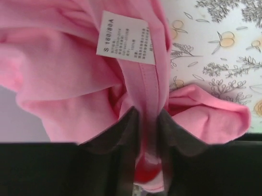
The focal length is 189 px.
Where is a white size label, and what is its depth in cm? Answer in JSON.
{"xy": [126, 36], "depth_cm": 12.4}
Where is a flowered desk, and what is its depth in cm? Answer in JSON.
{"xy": [249, 34], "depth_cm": 14.8}
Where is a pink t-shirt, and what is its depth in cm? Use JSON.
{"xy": [63, 67], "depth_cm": 14.3}
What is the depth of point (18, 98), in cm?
14.8
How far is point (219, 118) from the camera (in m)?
0.199
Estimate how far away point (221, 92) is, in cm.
20.4
